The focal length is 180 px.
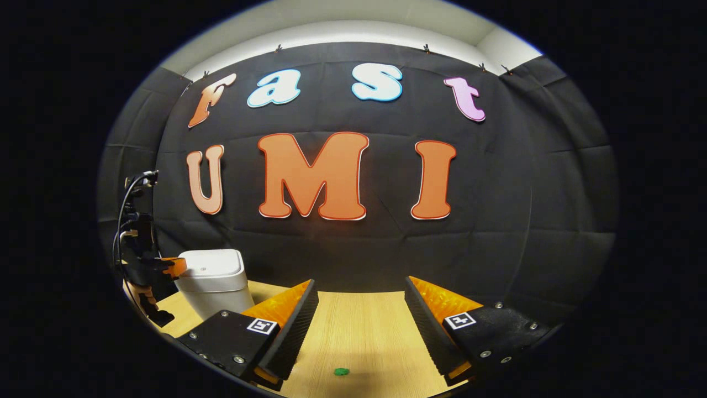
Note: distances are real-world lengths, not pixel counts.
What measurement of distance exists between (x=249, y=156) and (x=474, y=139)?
2.947 feet

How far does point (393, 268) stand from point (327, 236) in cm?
28.3

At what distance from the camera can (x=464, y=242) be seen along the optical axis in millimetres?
601

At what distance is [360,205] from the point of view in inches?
22.74

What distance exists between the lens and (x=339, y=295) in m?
0.623

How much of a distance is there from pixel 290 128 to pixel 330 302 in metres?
0.744

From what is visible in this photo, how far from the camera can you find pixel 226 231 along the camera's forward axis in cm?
58.6

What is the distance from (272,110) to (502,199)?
1.047 metres

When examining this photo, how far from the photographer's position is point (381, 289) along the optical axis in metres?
0.630

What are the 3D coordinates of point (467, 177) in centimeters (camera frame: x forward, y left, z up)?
(57.9, -43.6, 11.5)

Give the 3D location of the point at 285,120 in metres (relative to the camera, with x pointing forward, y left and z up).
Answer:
(0.559, 0.256, 0.351)

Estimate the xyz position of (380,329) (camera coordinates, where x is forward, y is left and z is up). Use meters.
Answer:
(0.406, -0.079, -0.433)

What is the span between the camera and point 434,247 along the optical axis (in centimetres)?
60.3

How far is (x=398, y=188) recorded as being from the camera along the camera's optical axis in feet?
1.898

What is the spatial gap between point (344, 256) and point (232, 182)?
1.741 feet

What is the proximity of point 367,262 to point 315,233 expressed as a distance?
0.734 feet

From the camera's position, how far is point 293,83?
54.8 cm

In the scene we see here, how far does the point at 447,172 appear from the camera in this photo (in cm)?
57.1
